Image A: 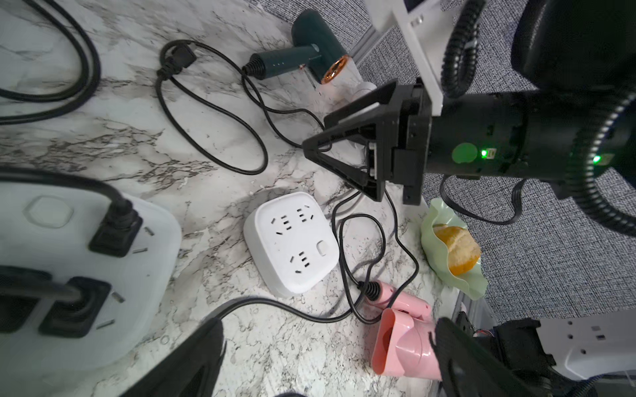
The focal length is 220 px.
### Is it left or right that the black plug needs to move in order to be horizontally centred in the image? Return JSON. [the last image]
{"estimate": "right"}

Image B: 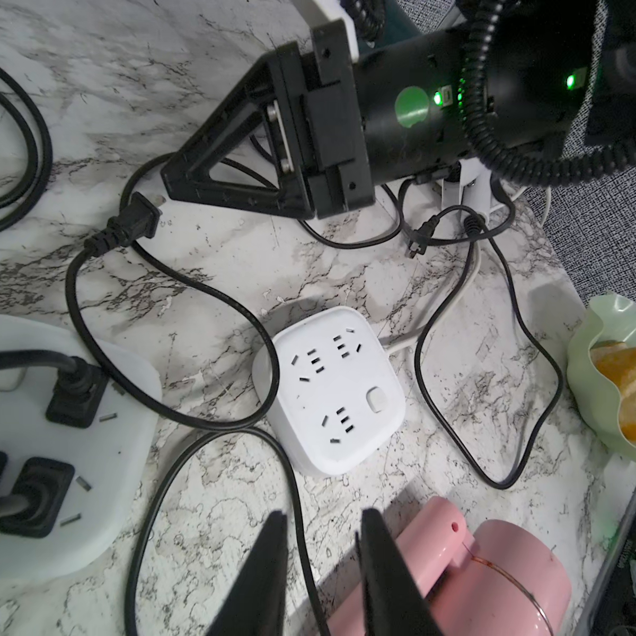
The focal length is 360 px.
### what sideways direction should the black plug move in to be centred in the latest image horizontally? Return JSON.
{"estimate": "right"}

